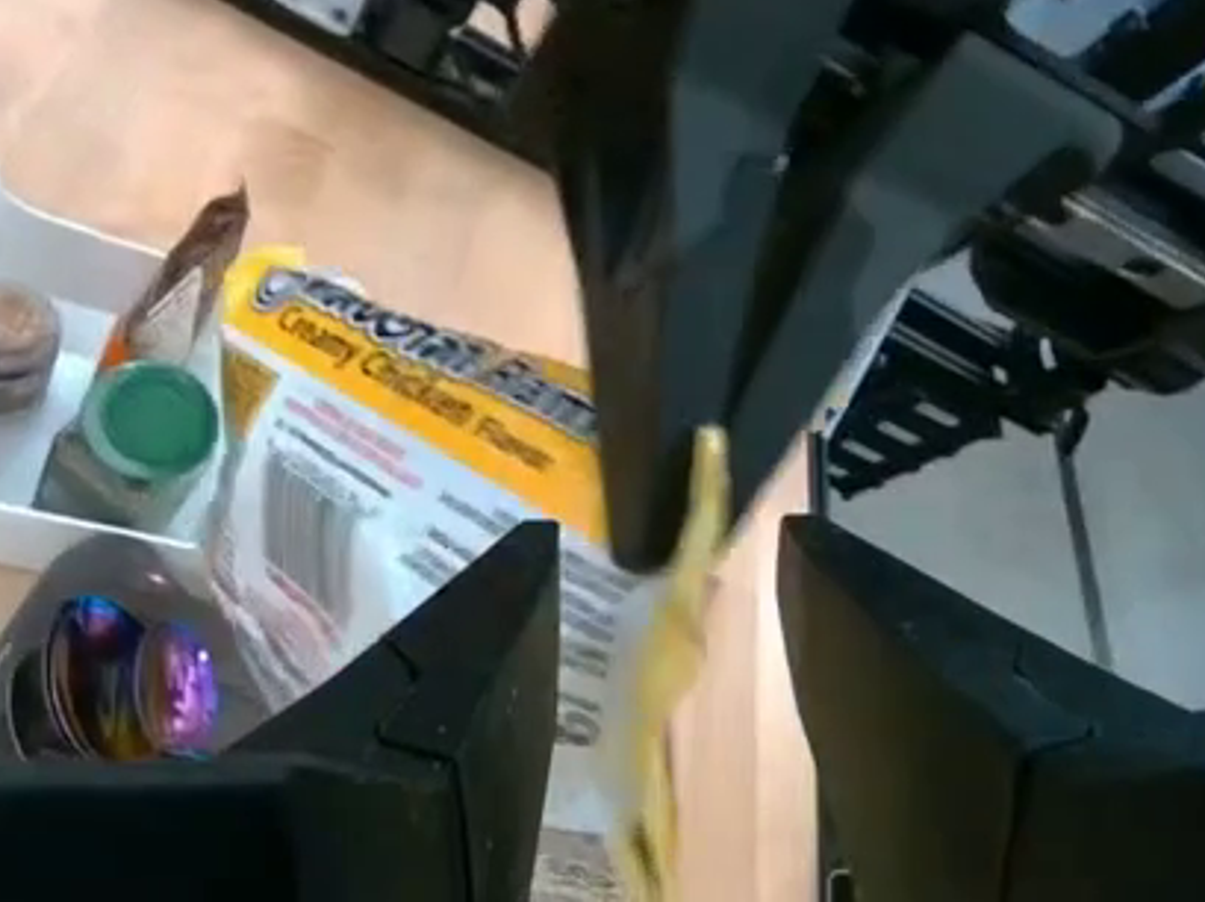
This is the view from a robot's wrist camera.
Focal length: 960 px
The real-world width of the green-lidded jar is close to 4 centimeters.
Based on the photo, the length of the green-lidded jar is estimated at 6 centimeters.
